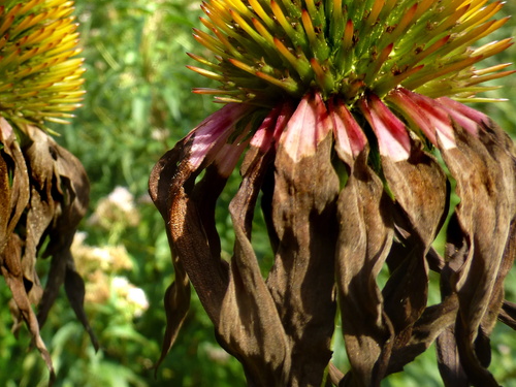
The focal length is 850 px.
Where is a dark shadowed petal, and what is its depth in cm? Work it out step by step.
Location: (304, 243)
Edge pixels: (304, 98), (304, 383)
Size in pixels = 383 - 98 = 285 px
True size ≈ 3.7 cm
Distance from the camera = focal length * true size / size in pixels = 850 * 3.7 / 285 = 11.0 cm
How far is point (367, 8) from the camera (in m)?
0.124
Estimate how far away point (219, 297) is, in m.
0.114
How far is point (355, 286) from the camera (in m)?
0.107
